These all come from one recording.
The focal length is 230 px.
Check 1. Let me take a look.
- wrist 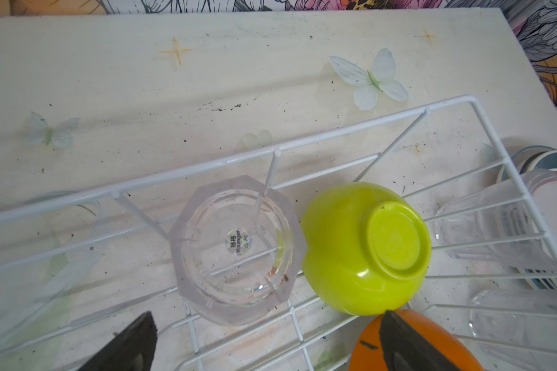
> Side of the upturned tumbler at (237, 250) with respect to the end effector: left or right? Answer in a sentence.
With the gripper as reference, the upturned tumbler at (237, 250) sits to the left.
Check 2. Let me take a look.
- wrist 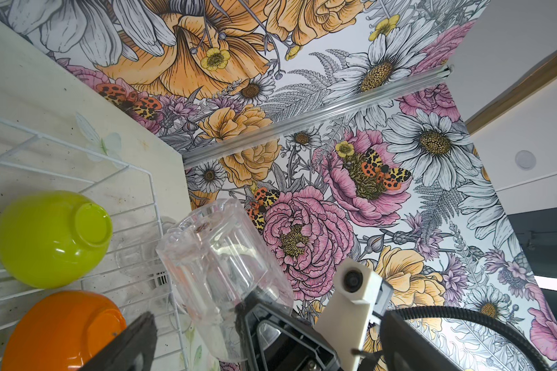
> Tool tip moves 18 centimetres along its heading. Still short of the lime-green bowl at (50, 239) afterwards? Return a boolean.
false
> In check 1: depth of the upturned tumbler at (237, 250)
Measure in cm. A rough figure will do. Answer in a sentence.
From the look of it, the upturned tumbler at (237, 250) is 11 centimetres from the camera.
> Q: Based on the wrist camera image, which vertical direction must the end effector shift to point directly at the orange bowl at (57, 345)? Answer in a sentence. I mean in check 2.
For pointing at the orange bowl at (57, 345), the required shift in the wrist image is down.
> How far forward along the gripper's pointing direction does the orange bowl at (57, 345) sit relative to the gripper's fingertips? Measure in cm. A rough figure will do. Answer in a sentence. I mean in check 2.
Along where the gripper points, the separation between its tips and the orange bowl at (57, 345) is 8 centimetres.
